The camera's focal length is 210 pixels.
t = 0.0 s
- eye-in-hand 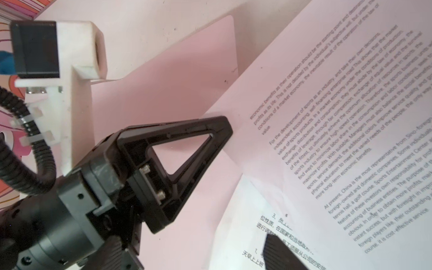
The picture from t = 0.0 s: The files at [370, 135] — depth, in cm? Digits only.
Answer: 17.5
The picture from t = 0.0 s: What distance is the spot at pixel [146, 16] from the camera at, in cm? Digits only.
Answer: 34.0
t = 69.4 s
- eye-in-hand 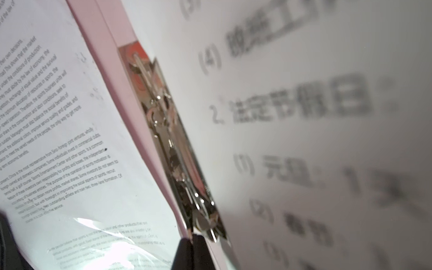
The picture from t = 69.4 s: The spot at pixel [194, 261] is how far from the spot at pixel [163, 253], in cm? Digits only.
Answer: 9.5
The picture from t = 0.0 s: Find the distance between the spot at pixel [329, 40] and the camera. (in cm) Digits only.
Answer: 17.5
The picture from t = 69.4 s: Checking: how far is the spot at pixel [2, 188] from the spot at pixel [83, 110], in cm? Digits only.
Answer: 13.2
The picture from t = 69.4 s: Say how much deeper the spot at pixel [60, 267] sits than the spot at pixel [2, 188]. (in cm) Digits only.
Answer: 3.1
